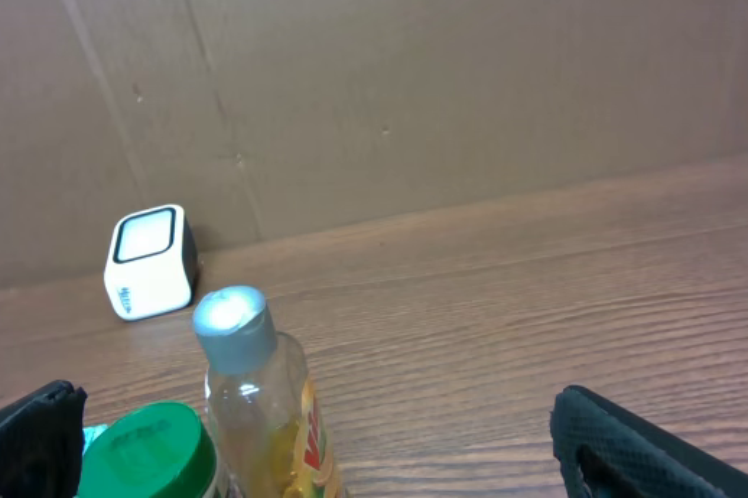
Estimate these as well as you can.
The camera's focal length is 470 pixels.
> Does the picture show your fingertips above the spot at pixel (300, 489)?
Yes
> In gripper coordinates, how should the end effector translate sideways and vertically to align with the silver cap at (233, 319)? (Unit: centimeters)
Left 3.8 cm, then down 3.5 cm
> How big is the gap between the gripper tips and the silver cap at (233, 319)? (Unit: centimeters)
9.7 cm
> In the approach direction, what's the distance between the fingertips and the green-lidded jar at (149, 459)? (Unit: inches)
3.7 in
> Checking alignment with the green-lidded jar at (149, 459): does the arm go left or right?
Left
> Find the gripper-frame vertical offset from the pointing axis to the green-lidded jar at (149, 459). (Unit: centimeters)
Down 12.8 cm
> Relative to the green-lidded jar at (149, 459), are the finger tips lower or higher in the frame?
Higher
